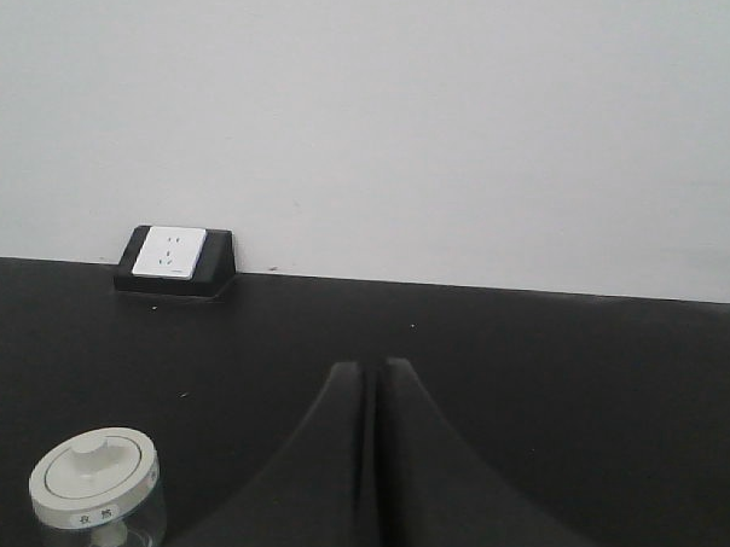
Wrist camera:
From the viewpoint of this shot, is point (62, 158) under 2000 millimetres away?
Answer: yes
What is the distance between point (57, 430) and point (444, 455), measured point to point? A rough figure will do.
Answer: 598 millimetres
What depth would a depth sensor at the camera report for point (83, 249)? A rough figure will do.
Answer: 947 millimetres
